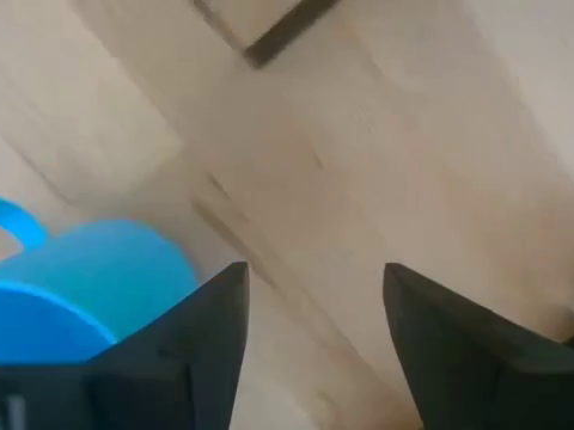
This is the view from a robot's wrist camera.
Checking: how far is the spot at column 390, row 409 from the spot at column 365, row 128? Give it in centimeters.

15.8 centimetres

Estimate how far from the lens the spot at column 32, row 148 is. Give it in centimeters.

19.0 centimetres

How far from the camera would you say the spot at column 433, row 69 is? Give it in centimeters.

17.9 centimetres

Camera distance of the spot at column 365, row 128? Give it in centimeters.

18.6 centimetres

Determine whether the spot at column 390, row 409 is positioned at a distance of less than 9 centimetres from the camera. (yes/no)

No

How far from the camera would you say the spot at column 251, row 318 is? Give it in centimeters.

20.9 centimetres

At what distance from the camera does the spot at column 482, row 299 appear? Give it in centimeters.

20.5 centimetres

